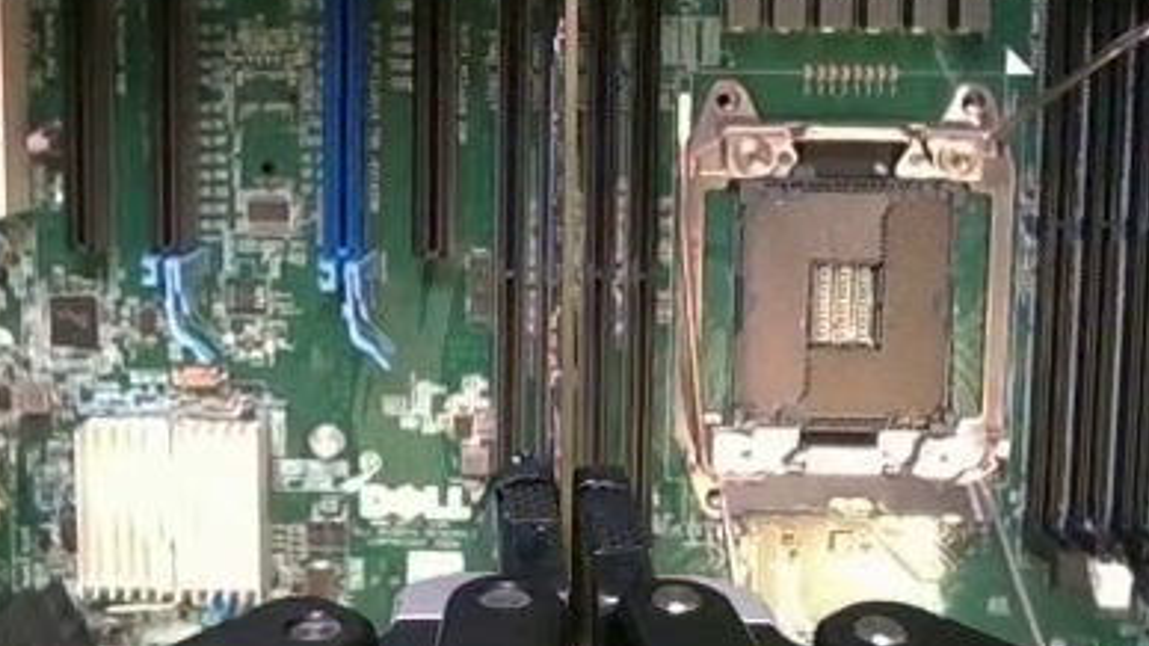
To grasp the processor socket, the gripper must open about 7.6 centimetres.
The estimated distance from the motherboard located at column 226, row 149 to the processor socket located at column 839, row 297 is 14.7 centimetres.
